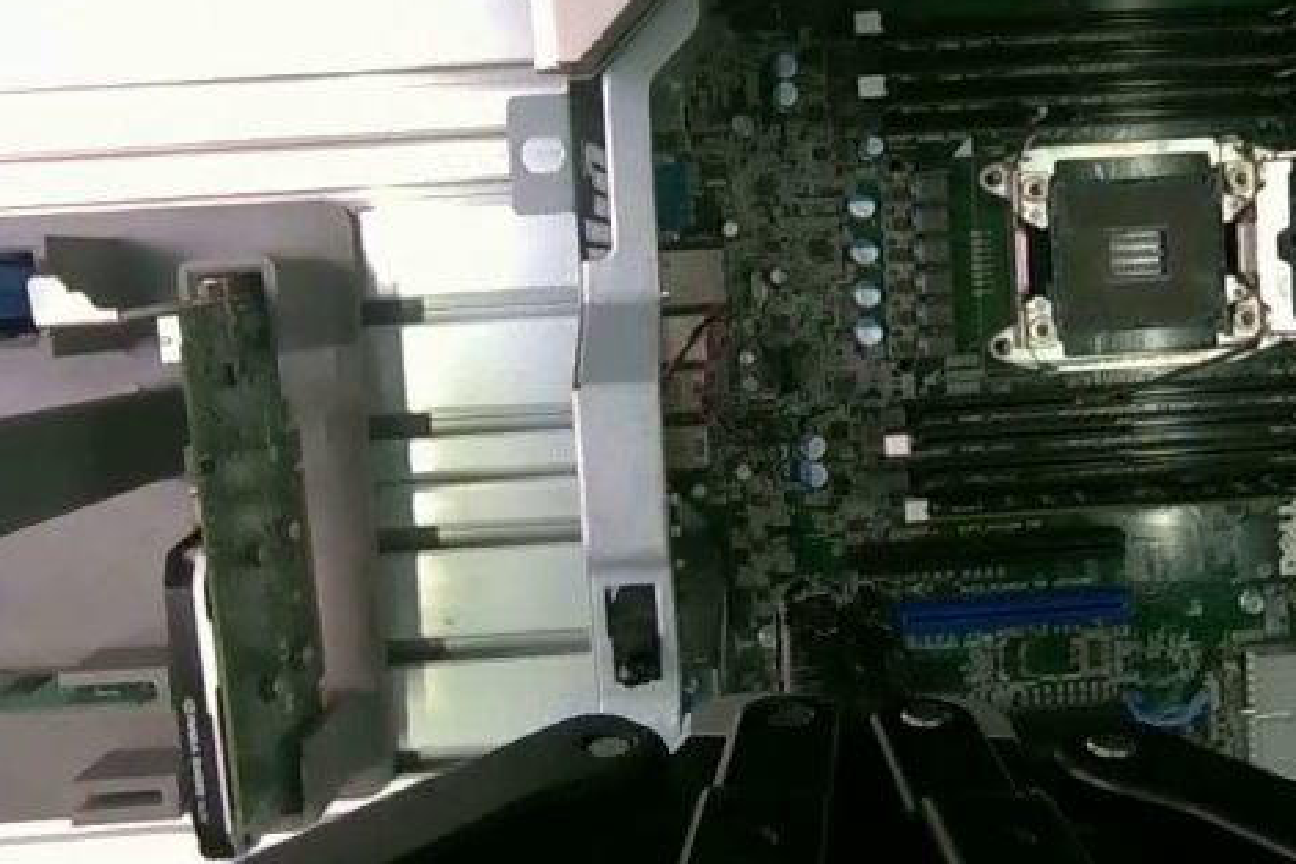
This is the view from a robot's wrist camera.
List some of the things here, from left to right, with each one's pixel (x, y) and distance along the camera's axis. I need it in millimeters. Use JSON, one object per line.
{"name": "blue plastic part", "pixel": [675, 207], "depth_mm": 351}
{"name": "blue plastic part", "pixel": [1077, 603], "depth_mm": 362}
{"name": "blue plastic part", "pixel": [1151, 716], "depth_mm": 364}

